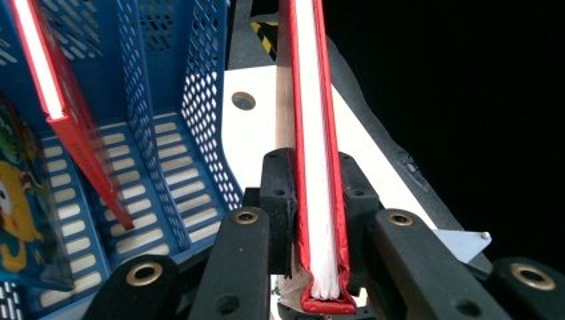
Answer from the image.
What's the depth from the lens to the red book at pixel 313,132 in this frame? 9 centimeters
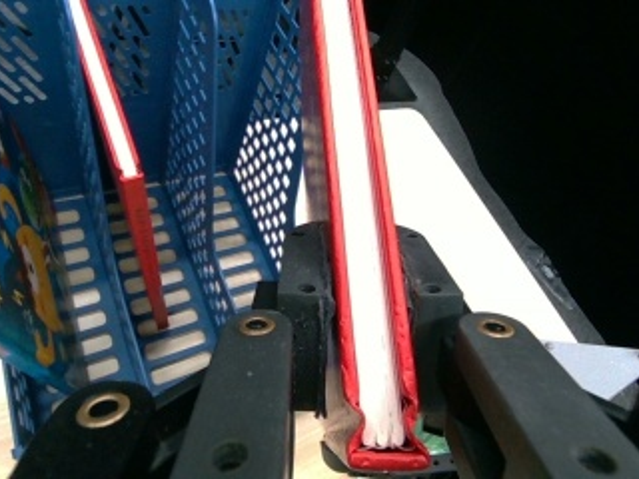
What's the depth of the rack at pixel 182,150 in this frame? 40 centimeters
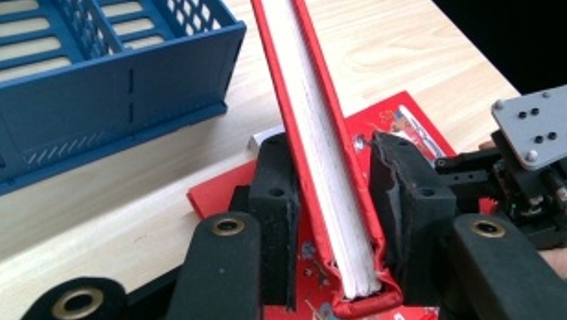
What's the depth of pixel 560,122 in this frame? 22 centimeters
